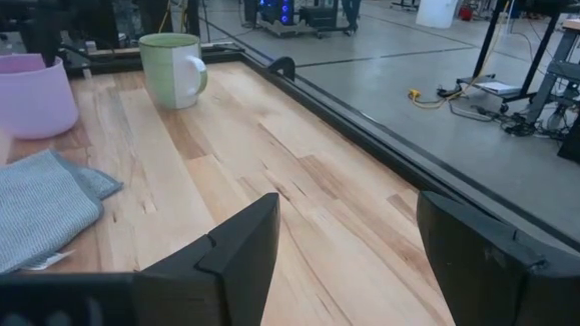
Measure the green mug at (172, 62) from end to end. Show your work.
True span ≈ 11.9 cm
Endpoints: (167, 33), (182, 107)
Span in the image = √((182 − 167)² + (107 − 33)²) = 76 px
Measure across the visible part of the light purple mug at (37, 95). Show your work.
True span ≈ 10.7 cm
Endpoints: (37, 54), (37, 138)
Span in the image = 138 − 54 = 84 px
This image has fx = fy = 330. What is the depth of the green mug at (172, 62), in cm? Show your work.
Distance = focal length × true span ÷ span in the image = 330 × 11.9 ÷ 76 = 51.7 cm
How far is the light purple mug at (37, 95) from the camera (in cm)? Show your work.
Distance = focal length × true span ÷ span in the image = 330 × 10.7 ÷ 84 = 42.0 cm
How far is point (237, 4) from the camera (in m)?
5.859
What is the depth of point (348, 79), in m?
3.389
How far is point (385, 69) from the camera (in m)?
3.782
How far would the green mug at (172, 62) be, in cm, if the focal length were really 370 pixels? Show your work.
Distance = focal length × true span ÷ span in the image = 370 × 11.9 ÷ 76 = 57.9 cm
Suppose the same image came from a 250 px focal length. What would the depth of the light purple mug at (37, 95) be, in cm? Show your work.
Distance = focal length × true span ÷ span in the image = 250 × 10.7 ÷ 84 = 31.8 cm
